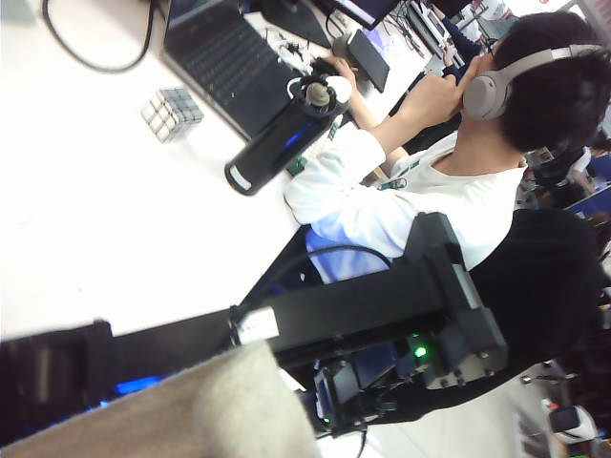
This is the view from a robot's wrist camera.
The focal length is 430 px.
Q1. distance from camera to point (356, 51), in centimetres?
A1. 144.3 cm.

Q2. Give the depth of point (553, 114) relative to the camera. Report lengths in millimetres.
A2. 662 mm.

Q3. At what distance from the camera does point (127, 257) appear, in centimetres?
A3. 54.8 cm.

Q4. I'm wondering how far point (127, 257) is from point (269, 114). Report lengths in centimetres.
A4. 51.7 cm.

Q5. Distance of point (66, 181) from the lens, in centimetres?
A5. 53.7 cm.

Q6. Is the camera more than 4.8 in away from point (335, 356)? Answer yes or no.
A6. Yes.

